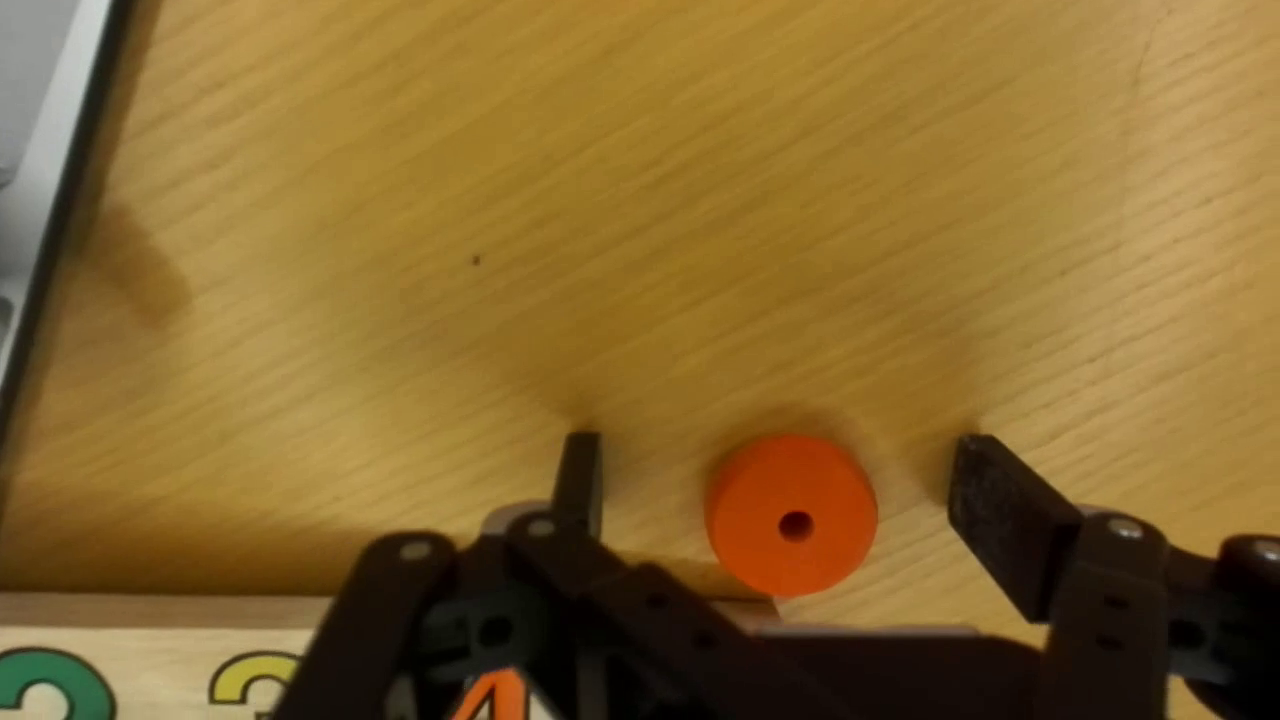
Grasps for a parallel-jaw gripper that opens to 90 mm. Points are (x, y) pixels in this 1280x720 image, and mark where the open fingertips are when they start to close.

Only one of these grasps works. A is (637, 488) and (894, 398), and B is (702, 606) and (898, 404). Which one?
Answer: B

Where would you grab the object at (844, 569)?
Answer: [[664, 548], [914, 461]]

